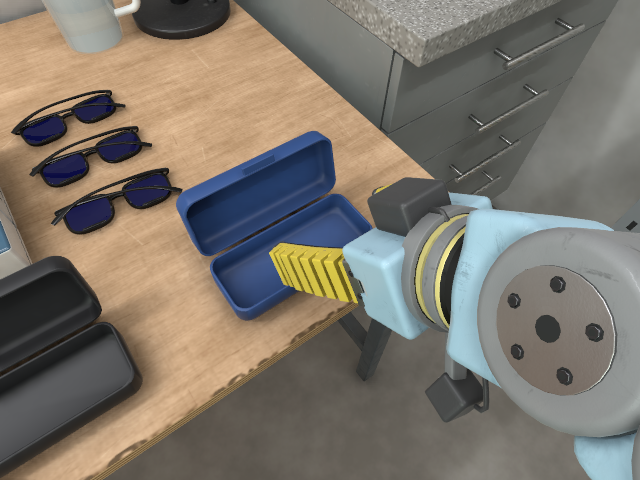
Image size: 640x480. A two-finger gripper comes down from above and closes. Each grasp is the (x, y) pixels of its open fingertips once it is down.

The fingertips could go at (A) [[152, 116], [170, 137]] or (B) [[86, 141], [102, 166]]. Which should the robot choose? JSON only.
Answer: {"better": "B", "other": "misses"}

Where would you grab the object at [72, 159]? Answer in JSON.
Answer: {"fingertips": [[87, 142], [97, 166]]}

